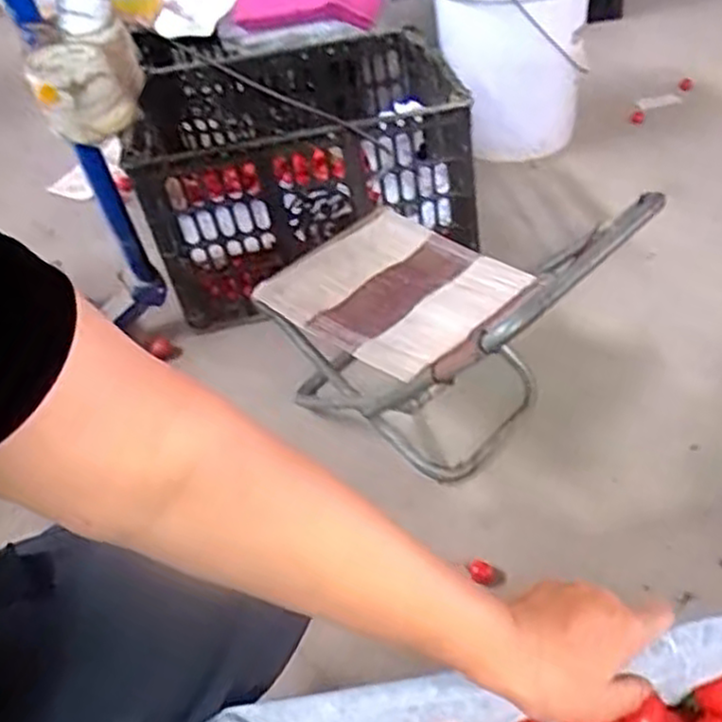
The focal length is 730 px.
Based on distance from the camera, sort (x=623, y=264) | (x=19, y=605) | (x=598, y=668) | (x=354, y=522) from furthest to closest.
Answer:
(x=623, y=264), (x=19, y=605), (x=598, y=668), (x=354, y=522)

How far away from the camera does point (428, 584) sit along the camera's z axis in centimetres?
38.2

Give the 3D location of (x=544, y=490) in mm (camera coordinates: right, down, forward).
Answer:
(225, 158, 867)

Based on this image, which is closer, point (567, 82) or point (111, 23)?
point (111, 23)

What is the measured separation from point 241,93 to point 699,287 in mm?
852

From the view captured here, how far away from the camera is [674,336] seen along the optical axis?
1.040m

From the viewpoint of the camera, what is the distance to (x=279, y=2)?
1.545m

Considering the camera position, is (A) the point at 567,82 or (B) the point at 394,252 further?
(A) the point at 567,82

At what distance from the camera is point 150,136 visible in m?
1.165

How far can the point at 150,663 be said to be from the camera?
45.4 centimetres

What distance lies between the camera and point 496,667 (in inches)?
15.71

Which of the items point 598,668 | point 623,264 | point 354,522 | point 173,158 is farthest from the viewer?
point 623,264

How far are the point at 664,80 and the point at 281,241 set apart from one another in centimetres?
103.5

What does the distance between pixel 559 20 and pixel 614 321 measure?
58.7 cm

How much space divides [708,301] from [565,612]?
32.26 inches

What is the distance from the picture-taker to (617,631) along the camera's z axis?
1.361 ft

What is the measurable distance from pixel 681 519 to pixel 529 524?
0.178m

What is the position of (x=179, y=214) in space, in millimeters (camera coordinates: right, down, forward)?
(-249, -205, 1072)

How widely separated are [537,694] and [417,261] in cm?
61.2

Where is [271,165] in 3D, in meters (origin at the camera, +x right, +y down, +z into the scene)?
(-0.121, -0.275, 1.058)

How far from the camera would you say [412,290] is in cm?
89.6

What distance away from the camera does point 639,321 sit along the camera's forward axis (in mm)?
1096

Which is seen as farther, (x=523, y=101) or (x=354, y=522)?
(x=523, y=101)
